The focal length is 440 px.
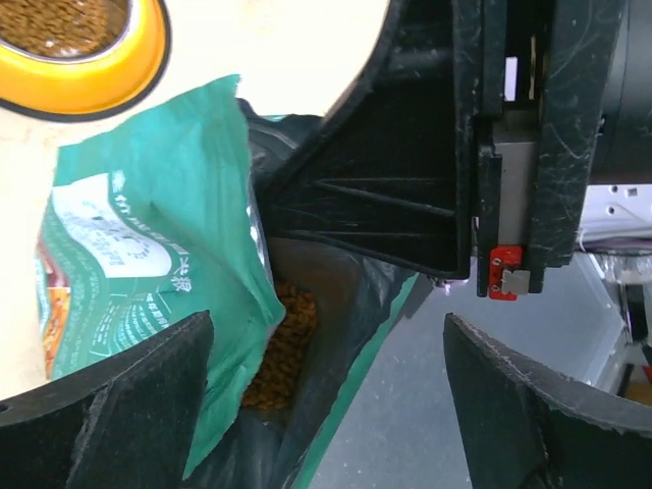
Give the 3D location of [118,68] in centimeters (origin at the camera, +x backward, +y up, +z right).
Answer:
(-42.8, 16.8, -19.8)

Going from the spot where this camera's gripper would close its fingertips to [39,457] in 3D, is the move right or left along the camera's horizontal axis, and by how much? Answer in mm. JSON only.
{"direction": "left", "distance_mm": 42}

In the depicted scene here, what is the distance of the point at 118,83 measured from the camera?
0.438m

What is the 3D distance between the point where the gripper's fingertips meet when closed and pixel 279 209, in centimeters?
4.1

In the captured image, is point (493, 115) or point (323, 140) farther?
point (323, 140)

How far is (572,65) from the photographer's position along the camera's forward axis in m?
0.074

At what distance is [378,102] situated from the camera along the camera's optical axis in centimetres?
11.1

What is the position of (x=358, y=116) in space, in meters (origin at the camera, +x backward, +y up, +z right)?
(-0.116, 0.034, 0.009)

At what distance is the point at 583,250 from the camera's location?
2.616 ft

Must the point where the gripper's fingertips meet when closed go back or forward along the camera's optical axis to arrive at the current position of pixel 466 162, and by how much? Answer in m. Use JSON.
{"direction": "back", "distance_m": 0.047}

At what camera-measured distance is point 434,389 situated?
625 mm

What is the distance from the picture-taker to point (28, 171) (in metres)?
0.418

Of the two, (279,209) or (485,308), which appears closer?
(279,209)

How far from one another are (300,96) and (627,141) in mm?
510

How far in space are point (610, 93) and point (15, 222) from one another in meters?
0.470

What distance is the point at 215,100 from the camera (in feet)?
0.441

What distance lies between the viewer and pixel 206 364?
141 mm

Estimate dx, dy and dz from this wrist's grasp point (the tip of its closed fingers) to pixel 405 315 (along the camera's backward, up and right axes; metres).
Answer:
(-0.461, -0.074, 0.112)

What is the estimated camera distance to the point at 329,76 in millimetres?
583

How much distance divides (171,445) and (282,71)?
512 millimetres

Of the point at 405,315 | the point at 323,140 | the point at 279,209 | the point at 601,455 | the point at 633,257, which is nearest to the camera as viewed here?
the point at 601,455

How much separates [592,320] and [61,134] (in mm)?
915

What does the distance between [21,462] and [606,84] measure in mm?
116

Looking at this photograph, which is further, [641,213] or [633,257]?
[633,257]

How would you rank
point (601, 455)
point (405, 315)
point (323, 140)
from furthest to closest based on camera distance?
1. point (405, 315)
2. point (323, 140)
3. point (601, 455)

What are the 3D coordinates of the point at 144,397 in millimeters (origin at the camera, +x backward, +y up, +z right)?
(-98, -34, -40)

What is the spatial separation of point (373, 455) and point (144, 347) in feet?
1.761
